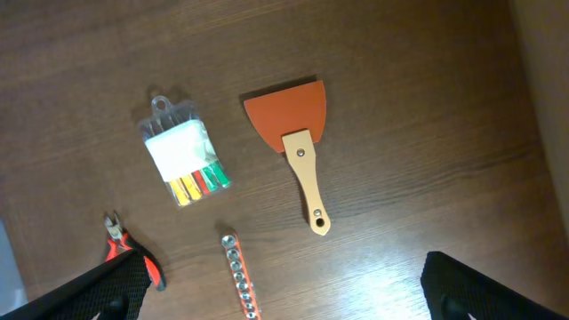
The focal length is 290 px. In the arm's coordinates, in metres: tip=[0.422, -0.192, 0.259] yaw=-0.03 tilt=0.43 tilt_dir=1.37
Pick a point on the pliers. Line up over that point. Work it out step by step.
Pliers: pixel (121, 241)
Going straight down, the gripper lands at: (266, 186)
Offset right in the picture ≈ -0.173 m
Offset up in the picture ≈ -0.064 m
Picture right, in the arm's axes = (cos(yaw), sin(yaw)) = (cos(-0.03), sin(-0.03)) = (1.000, -0.030)
Picture up, in the arm's axes = (-sin(yaw), cos(yaw)) = (0.030, 1.000)
Move = offset right × picture right + offset up × picture up = -0.173 × (1.000, -0.030) + (-0.064) × (0.030, 1.000) = (-0.175, -0.059) m
Target = tip + move = (0.422, -0.192) + (-0.175, -0.059) = (0.247, -0.251) m
Length of the move = √((-0.175)² + (-0.059)²) = 0.185 m
Lined up before the move (within 0.02 m)? 0.185 ≥ 0.02, so no
